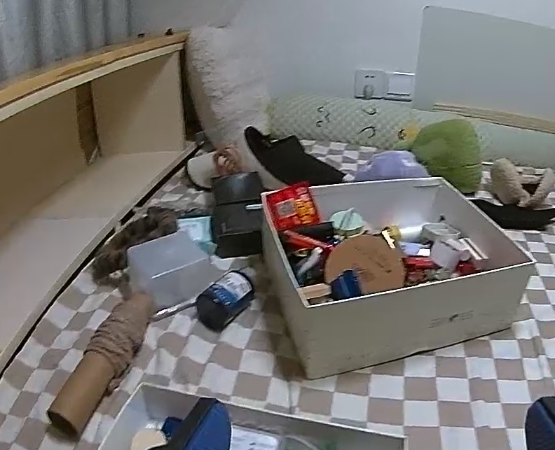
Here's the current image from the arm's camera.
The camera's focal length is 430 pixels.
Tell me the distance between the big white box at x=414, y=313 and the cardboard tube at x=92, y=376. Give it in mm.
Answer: Approximately 365 millimetres.
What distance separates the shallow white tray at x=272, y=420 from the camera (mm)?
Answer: Approximately 371 millimetres.
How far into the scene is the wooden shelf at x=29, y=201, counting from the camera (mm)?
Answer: Approximately 807 millimetres.
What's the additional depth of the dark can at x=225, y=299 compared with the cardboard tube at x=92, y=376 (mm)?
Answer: Approximately 117 millimetres.
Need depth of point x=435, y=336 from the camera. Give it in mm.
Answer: Approximately 489 millimetres.
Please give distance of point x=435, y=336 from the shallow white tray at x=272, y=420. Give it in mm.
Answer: Approximately 238 millimetres.
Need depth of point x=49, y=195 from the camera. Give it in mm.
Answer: Approximately 876 millimetres.
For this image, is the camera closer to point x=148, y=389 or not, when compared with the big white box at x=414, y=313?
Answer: Yep.
